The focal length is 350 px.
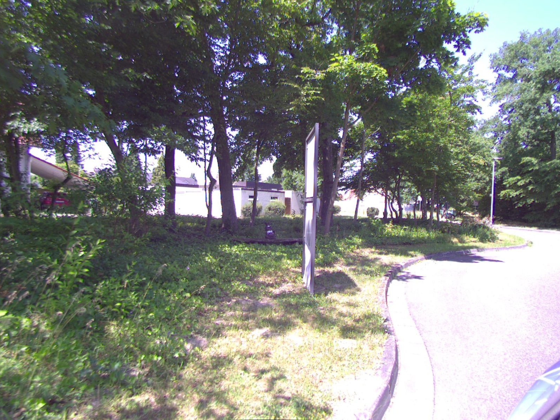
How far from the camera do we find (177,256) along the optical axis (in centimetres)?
702

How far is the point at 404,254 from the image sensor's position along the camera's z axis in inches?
411

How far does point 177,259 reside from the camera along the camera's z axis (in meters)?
6.61

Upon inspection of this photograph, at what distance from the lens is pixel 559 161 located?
95.4 feet

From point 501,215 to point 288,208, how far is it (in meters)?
22.4

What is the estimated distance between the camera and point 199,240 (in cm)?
996

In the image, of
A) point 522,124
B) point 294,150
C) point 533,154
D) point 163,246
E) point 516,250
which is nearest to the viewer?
point 163,246

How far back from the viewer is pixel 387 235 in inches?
561

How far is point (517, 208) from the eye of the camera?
36.7m

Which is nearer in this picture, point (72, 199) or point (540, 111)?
point (72, 199)

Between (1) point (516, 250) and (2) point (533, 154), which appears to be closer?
(1) point (516, 250)

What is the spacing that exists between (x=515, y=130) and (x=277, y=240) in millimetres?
31404

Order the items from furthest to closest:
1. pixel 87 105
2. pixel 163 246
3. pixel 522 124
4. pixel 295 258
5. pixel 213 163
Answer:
pixel 522 124
pixel 213 163
pixel 163 246
pixel 295 258
pixel 87 105

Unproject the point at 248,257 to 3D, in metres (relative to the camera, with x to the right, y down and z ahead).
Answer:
(-0.68, 0.97, 7.45)

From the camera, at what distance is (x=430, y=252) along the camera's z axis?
11.6 m

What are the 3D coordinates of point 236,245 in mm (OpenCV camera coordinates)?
(-1052, 816, 8296)

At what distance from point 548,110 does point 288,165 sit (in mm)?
23818

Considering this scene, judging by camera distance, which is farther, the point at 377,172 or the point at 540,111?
the point at 540,111

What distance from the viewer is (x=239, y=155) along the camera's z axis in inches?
726

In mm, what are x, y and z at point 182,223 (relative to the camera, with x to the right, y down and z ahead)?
(-4002, 531, 14180)

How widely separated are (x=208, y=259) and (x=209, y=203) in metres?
4.47

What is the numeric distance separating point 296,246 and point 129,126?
5349mm

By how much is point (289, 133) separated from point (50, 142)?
784 centimetres
